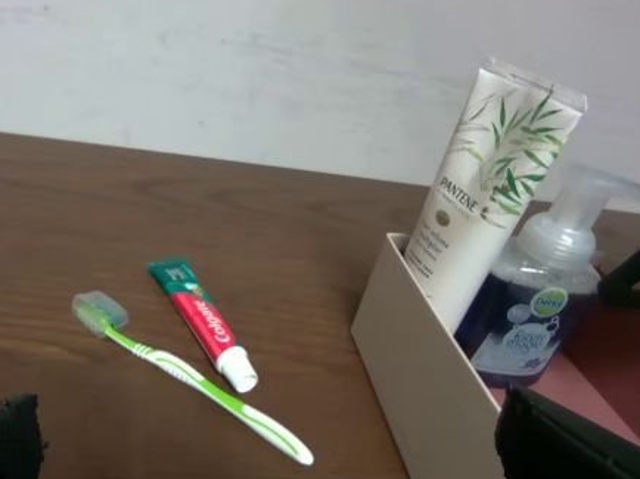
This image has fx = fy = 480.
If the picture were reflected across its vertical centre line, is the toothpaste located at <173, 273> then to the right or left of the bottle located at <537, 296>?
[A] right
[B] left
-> A
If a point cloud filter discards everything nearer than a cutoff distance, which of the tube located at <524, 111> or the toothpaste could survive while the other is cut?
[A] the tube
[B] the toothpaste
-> B
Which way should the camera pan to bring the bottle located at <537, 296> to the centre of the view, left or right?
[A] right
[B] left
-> A
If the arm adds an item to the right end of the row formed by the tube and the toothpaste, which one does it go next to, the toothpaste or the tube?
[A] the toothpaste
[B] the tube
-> B
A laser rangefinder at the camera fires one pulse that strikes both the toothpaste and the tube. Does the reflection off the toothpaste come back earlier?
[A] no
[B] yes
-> A
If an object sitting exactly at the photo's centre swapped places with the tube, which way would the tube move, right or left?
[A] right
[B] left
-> B
